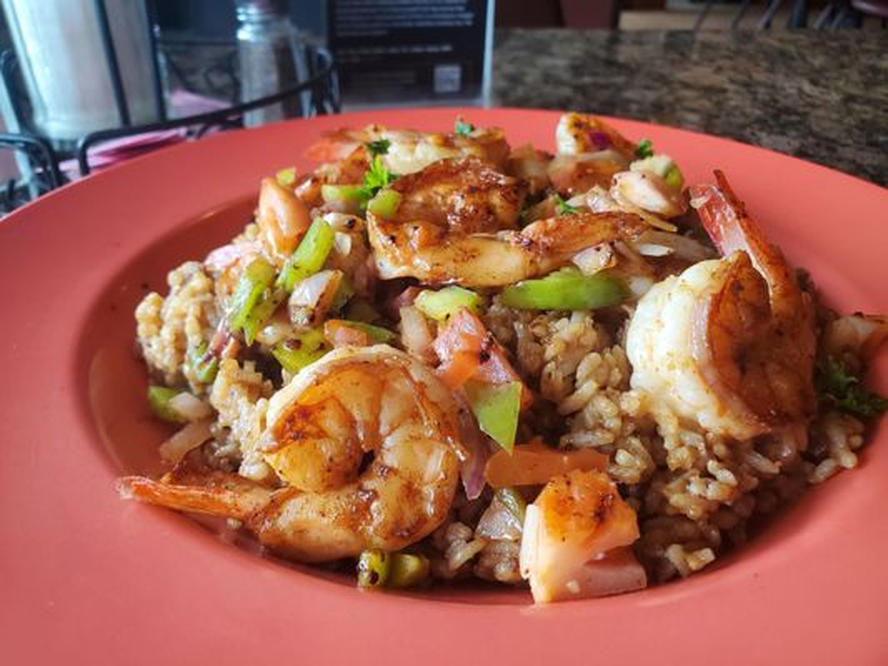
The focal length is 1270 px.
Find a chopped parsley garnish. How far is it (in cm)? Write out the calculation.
Pixel: (847, 390)
Endpoints: (817, 370), (880, 413)
Size in the image = sqrt((880 - 817)^2 + (413 - 370)^2) = 76 px
True size: about 1.8 cm
Distance = focal length * true size / size in the image = 1270 * 1.8 / 76 = 30.1 cm
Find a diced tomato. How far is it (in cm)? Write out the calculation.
Pixel: (580, 540)
Endpoints: (578, 598), (582, 472)
Size in the image = sqrt((582 - 578)^2 + (598 - 472)^2) = 126 px
True size: about 2.5 cm
Distance = focal length * true size / size in the image = 1270 * 2.5 / 126 = 25.2 cm
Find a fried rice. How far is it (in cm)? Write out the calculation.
Pixel: (563, 410)
Endpoints: (137, 330), (857, 463)
Size in the image = sqrt((857 - 137)^2 + (463 - 330)^2) = 732 px
True size: about 16.4 cm
Distance = focal length * true size / size in the image = 1270 * 16.4 / 732 = 28.5 cm
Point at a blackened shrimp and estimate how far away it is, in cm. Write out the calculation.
Pixel: (342, 462)
Endpoints: (125, 495), (458, 415)
Size in the image = sqrt((458 - 125)^2 + (495 - 415)^2) = 342 px
True size: about 7.1 cm
Distance = focal length * true size / size in the image = 1270 * 7.1 / 342 = 26.4 cm
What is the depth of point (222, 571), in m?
0.25
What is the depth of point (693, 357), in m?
0.26
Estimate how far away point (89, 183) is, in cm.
37.1
